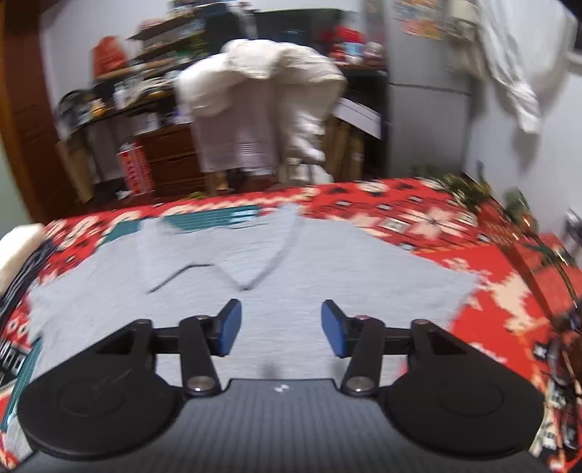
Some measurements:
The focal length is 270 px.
camera-to-pixel (162,94) distance:
139.1 centimetres
larger camera distance pixel (305,20) or pixel (447,349):
Pixel (305,20)
depth of pixel (282,84):
77.1 centimetres
sensor-to-pixel (375,247) distance:
32.1 centimetres
depth order pixel (171,51) vs pixel (199,231) - farther:
Pixel (171,51)
spatial distance pixel (199,231) to pixel (282,84):
63.4 centimetres
